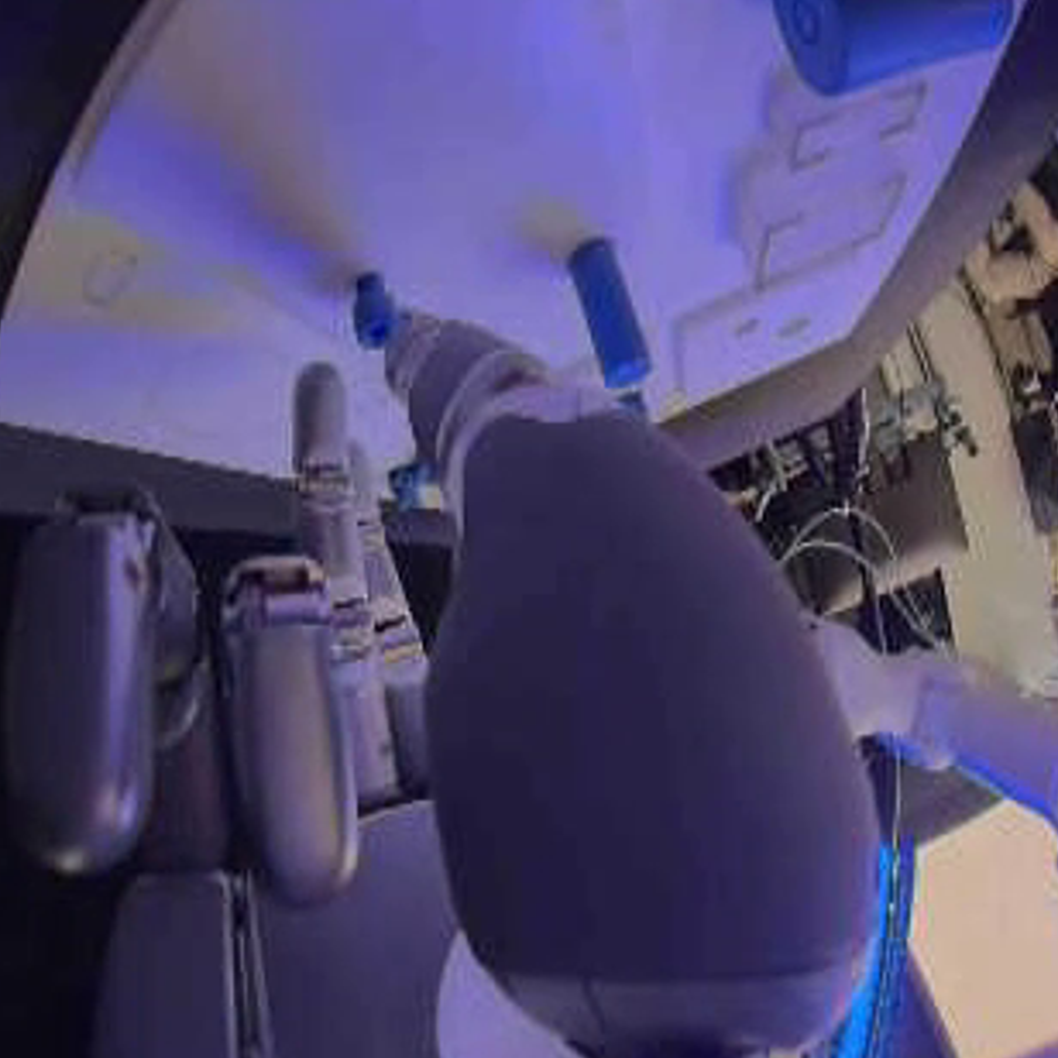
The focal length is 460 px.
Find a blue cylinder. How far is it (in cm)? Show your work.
Position in the image: (616, 338)
Opposite edges: (585, 242), (633, 385)
Apparent span = √((633 − 585)² + (385 − 242)²) = 151 px
True span ≈ 4.3 cm
Distance = focal length × true span ÷ apparent span = 460 × 4.3 ÷ 151 = 13.1 cm
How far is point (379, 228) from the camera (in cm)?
12.2
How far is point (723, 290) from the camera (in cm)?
20.5
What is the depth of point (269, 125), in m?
0.082
